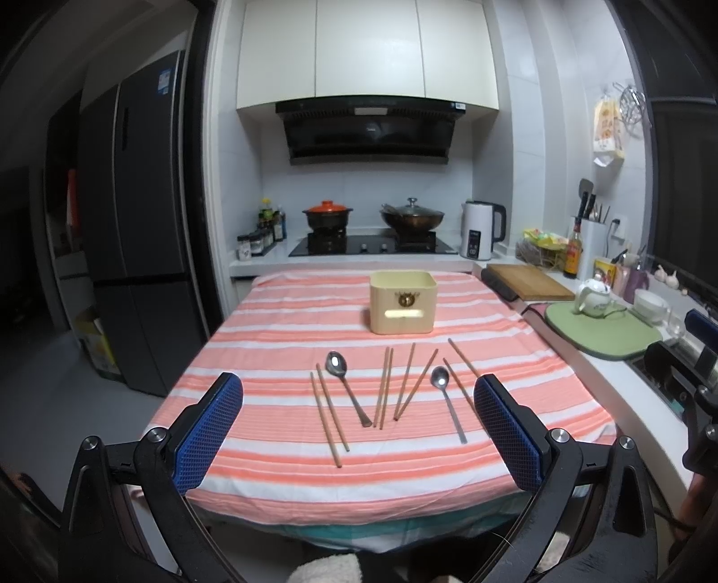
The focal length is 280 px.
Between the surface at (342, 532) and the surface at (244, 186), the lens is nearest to the surface at (342, 532).
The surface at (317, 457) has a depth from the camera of 35.3 cm.
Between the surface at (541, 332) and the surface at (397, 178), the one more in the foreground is the surface at (541, 332).
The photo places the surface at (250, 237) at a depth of 116.5 cm.
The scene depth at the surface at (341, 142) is 127.6 cm.
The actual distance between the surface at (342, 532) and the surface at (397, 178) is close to 160.3 cm.
